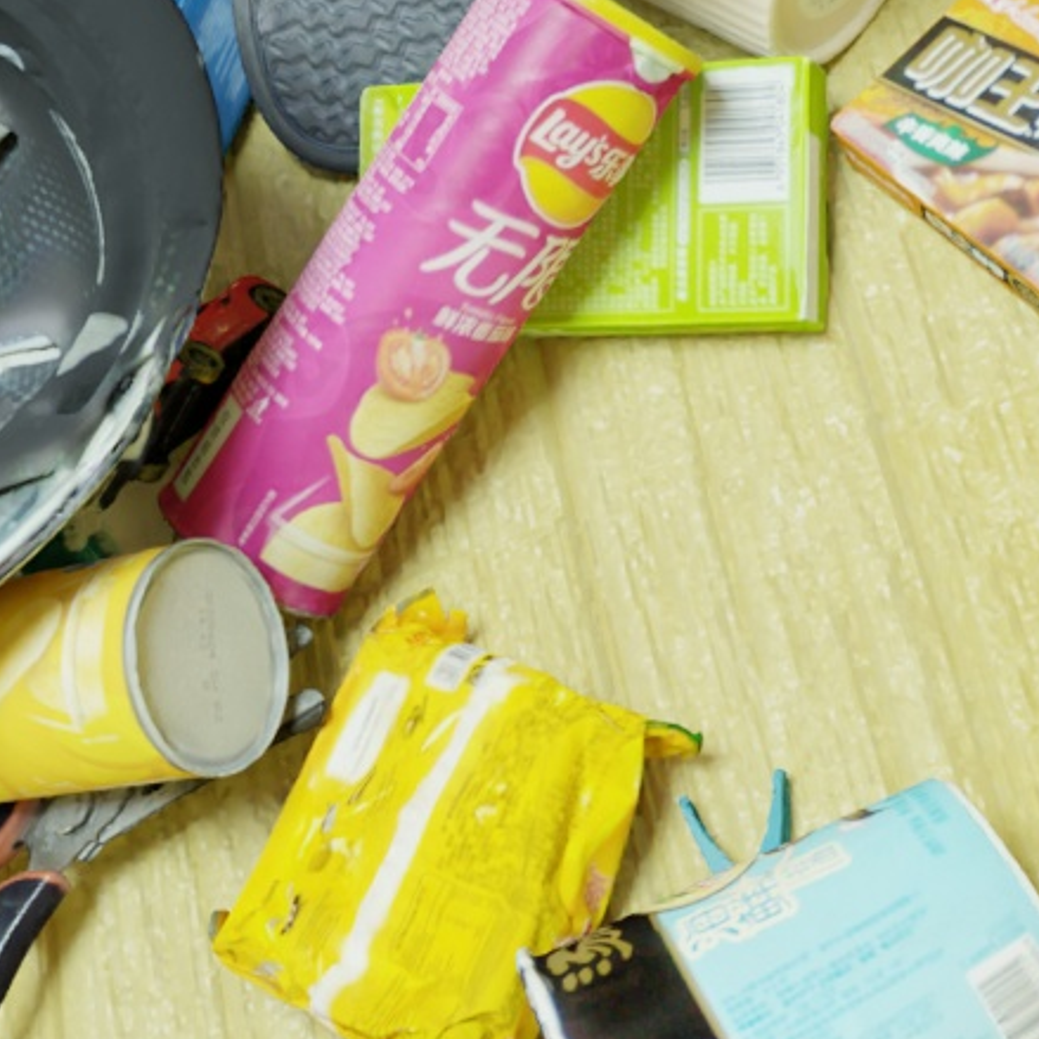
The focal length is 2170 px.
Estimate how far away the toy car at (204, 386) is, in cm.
71.1
